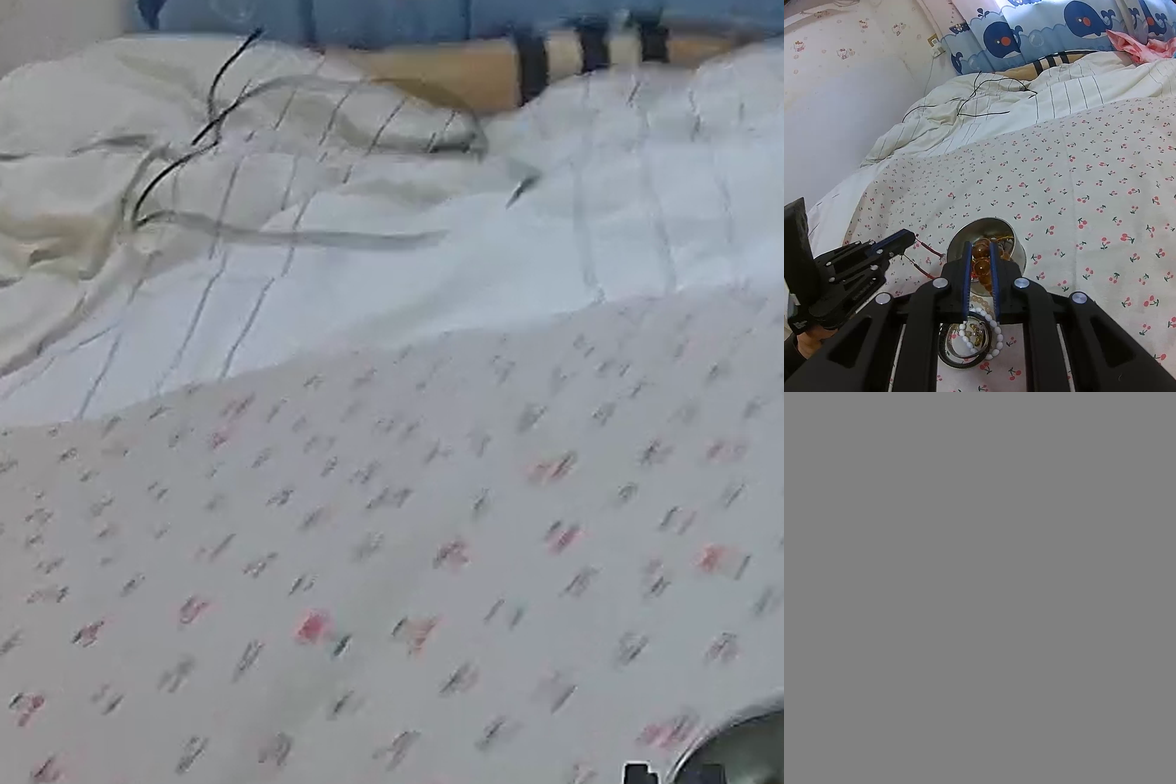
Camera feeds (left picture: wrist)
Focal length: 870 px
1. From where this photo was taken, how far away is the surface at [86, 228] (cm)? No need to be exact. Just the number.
73
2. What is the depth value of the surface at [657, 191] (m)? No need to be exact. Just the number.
0.63
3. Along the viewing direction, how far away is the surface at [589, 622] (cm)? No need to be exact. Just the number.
30
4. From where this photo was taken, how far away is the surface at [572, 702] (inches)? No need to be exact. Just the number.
10
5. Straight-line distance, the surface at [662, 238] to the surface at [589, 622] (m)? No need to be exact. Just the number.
0.38
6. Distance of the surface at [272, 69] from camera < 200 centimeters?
yes
